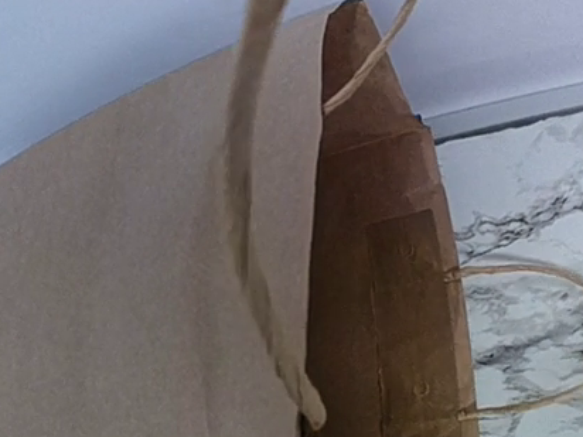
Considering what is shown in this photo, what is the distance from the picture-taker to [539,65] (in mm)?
286

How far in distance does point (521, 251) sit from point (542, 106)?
0.109 meters

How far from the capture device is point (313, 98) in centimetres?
16.3

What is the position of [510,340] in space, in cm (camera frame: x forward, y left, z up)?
(23.4, -11.8, -6.5)

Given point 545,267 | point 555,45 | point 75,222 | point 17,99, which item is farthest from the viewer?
point 17,99

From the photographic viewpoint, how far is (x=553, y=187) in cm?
26.2

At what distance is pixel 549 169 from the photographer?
0.268m

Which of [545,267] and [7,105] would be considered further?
[7,105]

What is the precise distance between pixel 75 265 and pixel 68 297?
0.049ft

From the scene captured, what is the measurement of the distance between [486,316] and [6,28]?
1.087ft

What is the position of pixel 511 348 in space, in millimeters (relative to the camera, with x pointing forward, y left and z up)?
(232, -119, -69)

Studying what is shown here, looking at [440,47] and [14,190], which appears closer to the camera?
[14,190]

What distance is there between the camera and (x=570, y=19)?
0.825 feet

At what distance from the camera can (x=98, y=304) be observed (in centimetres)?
18.1

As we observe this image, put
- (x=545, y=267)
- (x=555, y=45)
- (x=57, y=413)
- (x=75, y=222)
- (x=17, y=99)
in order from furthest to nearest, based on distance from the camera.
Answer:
(x=17, y=99) > (x=555, y=45) > (x=545, y=267) > (x=75, y=222) > (x=57, y=413)

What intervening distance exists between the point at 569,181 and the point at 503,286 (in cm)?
8.0

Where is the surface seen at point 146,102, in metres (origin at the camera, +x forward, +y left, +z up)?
(0.226, 0.072, 0.058)

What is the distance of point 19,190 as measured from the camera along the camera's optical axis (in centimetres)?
24.9

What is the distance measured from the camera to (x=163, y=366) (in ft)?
0.502

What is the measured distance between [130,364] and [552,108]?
0.296 meters

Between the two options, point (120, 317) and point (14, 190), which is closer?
point (120, 317)

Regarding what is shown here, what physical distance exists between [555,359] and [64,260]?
251mm

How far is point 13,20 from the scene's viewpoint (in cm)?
24.0
